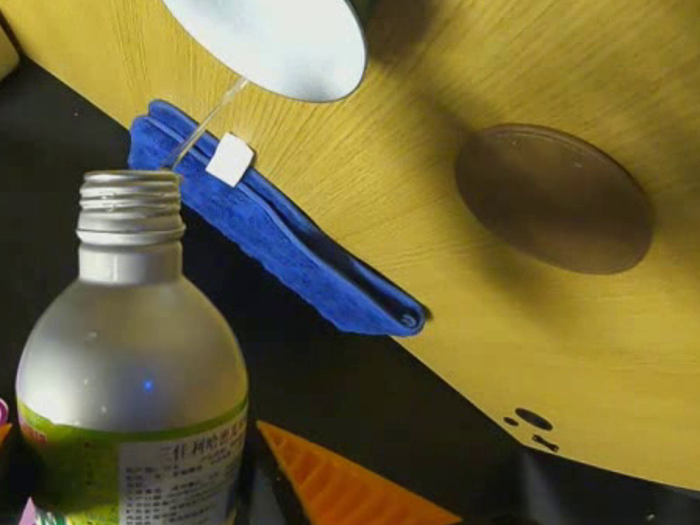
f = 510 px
Query: which one is more distant the point at [258, 460] or the point at [133, 289]
Result: The point at [258, 460]
Query: From the camera, how far is the point at [246, 283] (cm)?
Result: 51cm
Query: Roughly how far is the point at [350, 438] from the point at [328, 321] in the actual scene (cm)?
Result: 15cm
Query: The point at [328, 321] closer than 100cm to the lens? (Y/N)
Result: Y
Query: Which is nearer to the camera, would you say: the point at [497, 28] or the point at [350, 438]?
Result: The point at [497, 28]
Query: From where this photo was taken, how far away is the point at [460, 461] (cm)?
Result: 55cm
